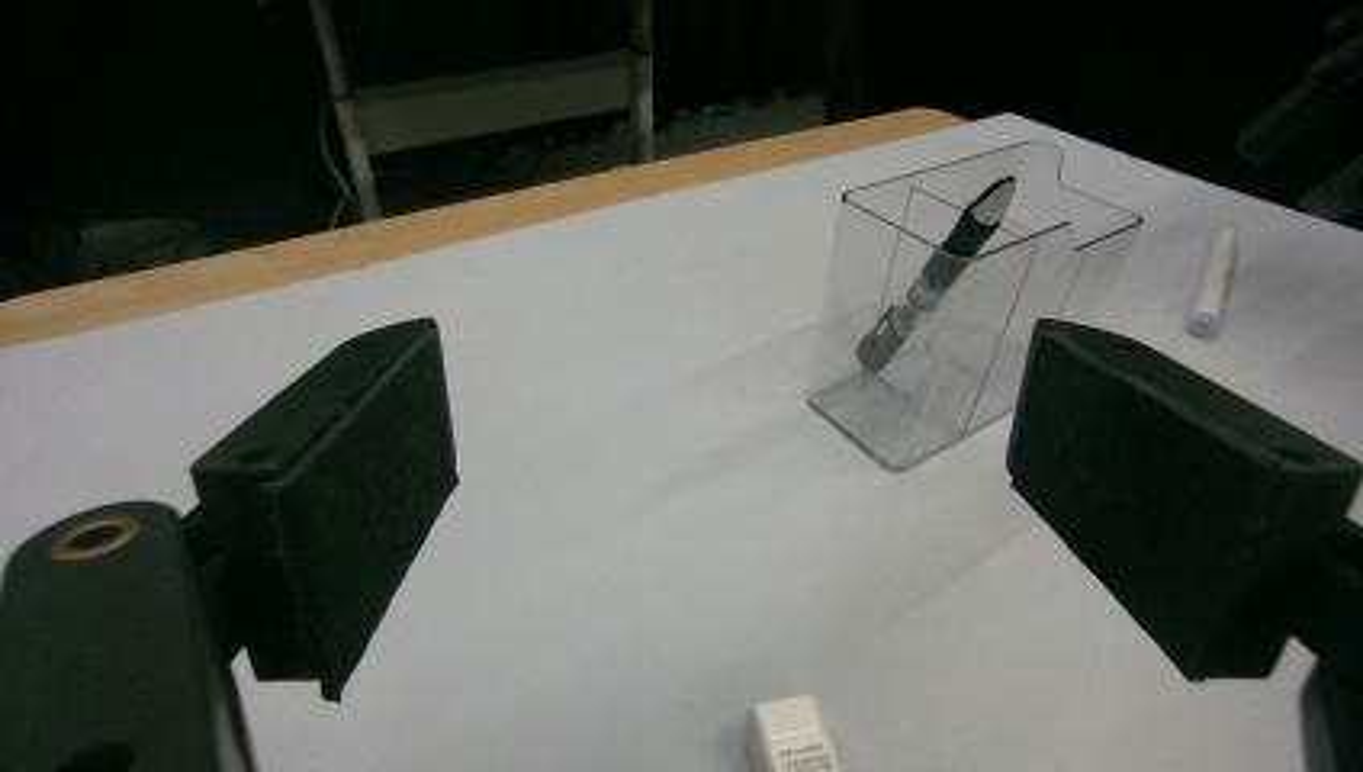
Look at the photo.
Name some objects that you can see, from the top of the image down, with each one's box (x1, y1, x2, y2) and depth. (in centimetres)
1. clear plastic pen holder: [807, 142, 1141, 473], 25.9 cm
2. black pen: [855, 177, 1016, 373], 21.4 cm
3. white marker: [1186, 225, 1238, 341], 37.7 cm

